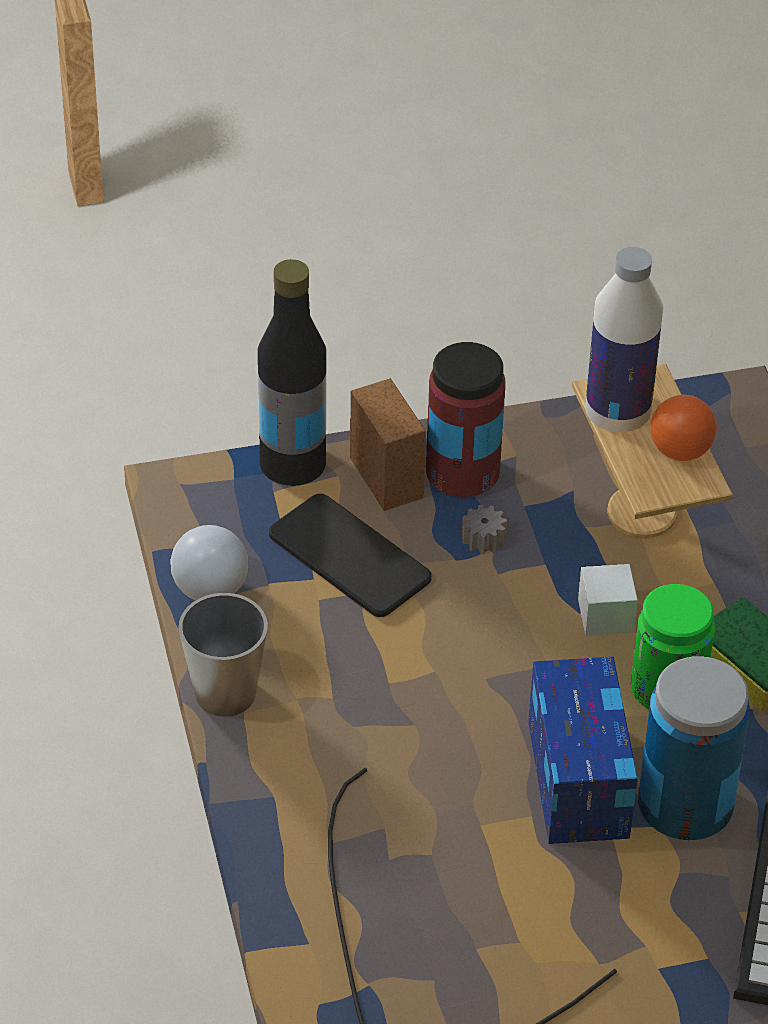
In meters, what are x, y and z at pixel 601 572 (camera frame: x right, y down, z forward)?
(0.186, 0.052, 2.498)

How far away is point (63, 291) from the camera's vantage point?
13.552 ft

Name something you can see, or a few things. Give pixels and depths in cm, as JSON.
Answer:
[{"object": "cube", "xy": [607, 599], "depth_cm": 247.7}, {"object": "jar", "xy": [694, 748], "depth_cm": 226.4}]

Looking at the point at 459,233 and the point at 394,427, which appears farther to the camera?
the point at 459,233

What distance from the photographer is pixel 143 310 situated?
4106 mm

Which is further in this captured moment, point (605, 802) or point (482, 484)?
point (482, 484)

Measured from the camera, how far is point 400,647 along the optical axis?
2.492m

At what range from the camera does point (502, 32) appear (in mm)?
4558

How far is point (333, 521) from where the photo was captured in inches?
101.58

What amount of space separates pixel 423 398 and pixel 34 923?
0.990 m

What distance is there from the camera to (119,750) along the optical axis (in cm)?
356.4

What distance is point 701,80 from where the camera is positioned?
448.4cm

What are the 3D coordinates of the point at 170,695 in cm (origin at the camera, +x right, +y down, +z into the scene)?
(-26.5, 22.8, 362.5)

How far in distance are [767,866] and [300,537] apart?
52.1cm

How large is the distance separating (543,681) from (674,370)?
5.678ft

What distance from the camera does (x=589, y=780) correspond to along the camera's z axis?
7.531ft

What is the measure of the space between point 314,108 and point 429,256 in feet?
1.226

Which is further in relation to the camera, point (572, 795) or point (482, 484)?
point (482, 484)
